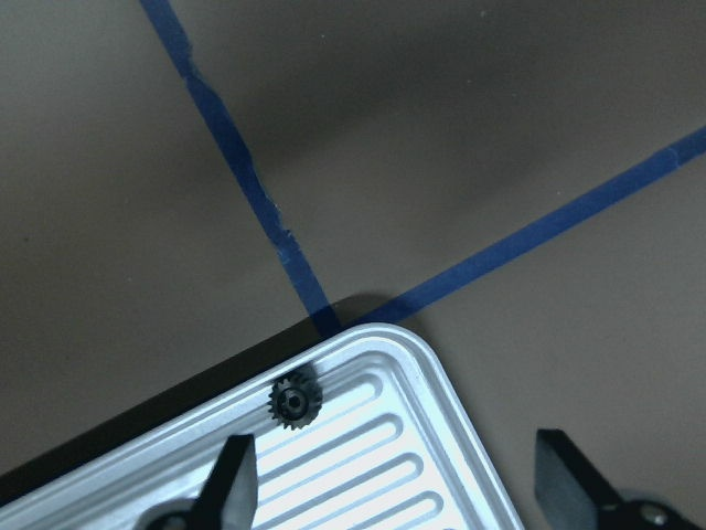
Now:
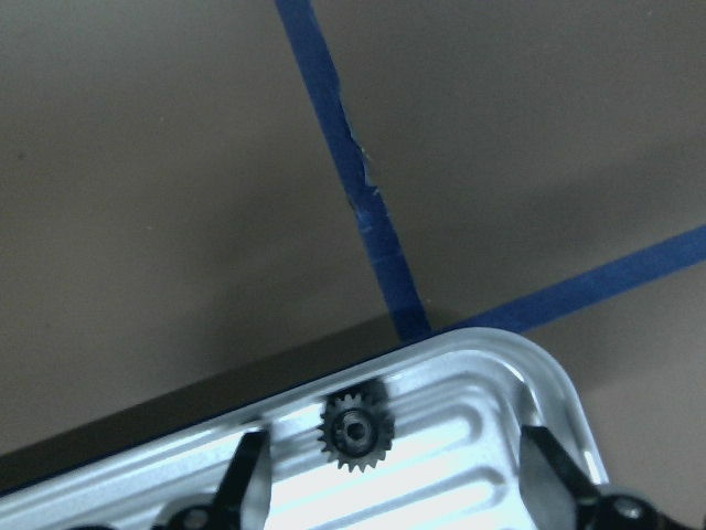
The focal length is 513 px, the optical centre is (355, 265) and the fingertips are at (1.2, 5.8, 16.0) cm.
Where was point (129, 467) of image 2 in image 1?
[142, 446]
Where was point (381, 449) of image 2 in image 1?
[311, 411]
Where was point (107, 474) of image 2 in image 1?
[127, 453]
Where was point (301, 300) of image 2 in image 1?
[247, 316]
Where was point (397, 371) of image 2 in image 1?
[320, 357]
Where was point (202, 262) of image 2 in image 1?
[173, 299]
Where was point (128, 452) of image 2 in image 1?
[139, 437]
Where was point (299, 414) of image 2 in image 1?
[254, 396]
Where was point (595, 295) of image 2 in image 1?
[452, 286]
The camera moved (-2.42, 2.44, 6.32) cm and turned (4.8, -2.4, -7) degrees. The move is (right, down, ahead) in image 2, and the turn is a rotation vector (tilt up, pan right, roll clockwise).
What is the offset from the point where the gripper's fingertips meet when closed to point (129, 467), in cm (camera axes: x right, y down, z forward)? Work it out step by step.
Match in image 1: (142, 446)
Lens distortion: small
With the camera's turn undone = (142, 446) rotated by (-4.8, 2.4, 7) degrees = (137, 465)
Shift in x = 137 - 129 = 8 px, too small to triangulate
Depth by eye ≈ 14.8 cm
Right of the camera = (x - centre x) · depth / focal length = (129 - 355) · 14.8 / 513 = -6.5 cm
Down from the camera = (y - centre y) · depth / focal length = (467 - 265) · 14.8 / 513 = 5.8 cm
Offset = (right, down, depth) - fingertips = (-6.5, 5.8, 14.8) - (1.2, 5.8, 16.0) = (-7.7, 0.0, -1.2) cm
Is that point where the fingertips would close? no
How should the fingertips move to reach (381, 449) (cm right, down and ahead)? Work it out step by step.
Match in image 1: (311, 411)
Lens distortion: small
With the camera's turn undone = (311, 411) rotated by (-4.8, 2.4, 7) degrees = (311, 453)
Shift in x = 311 - 381 = -70 px
Pixels from centre = 311 - 355 = -44 px
Depth = (focal length · move right - pixels from centre · move ahead) / shift = (513 · (-2.42) - (-44) · 6.32) / (-70) = (-1241.46 - (-278.08)) / (-70) = -963.38 / (-70) = 13.8 cm
Right of the camera = (x - centre x) · depth / focal length = (381 - 355) · 13.8 / 513 = 0.7 cm
Down from the camera = (y - centre y) · depth / focal length = (449 - 265) · 13.8 / 513 = 4.9 cm
Offset = (right, down, depth) - fingertips = (0.7, 4.9, 13.8) - (1.2, 5.8, 16.0) = (-0.5, -0.9, -2.2) cm
Is that point where the fingertips would close? maybe
